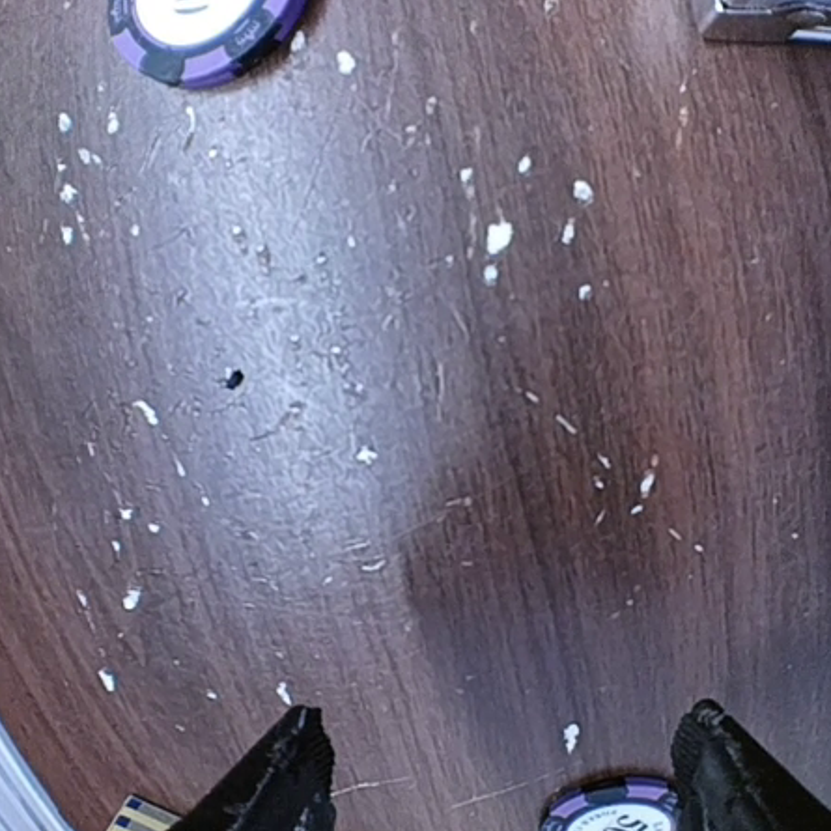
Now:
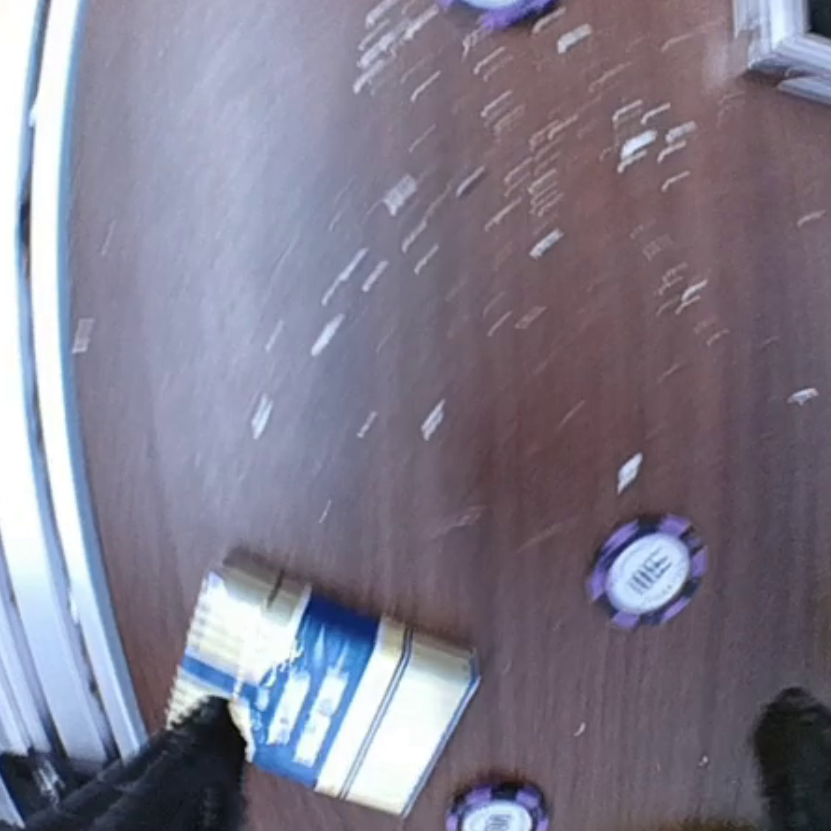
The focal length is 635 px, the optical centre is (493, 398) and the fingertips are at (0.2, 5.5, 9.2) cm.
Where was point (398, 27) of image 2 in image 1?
[98, 115]
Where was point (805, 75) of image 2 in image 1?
[826, 19]
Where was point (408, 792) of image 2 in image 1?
out of view
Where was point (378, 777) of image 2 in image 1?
out of view
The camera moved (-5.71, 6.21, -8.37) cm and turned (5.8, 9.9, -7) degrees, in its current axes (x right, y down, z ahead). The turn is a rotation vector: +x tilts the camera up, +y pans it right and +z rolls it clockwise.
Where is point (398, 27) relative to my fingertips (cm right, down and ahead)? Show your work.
Same point in image 1: (98, 115)
Lens distortion: too large to triangulate
Depth by eye ~ 17.4 cm
Right of the camera ~ -3.0 cm
Down from the camera ~ -11.6 cm
Offset = (right, down, depth) - fingertips = (-3.0, -11.6, 17.4) - (0.2, 5.5, 9.2) = (-3.2, -17.1, 8.2) cm
Between the fingers? no
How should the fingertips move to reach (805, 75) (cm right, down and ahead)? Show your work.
Same point in image 1: (826, 19)
Lens distortion: too large to triangulate
Depth by eye ~ 16.6 cm
Right of the camera ~ 9.9 cm
Down from the camera ~ -10.2 cm
Offset = (right, down, depth) - fingertips = (9.9, -10.2, 16.6) - (0.2, 5.5, 9.2) = (9.7, -15.7, 7.4) cm
Between the fingers? no
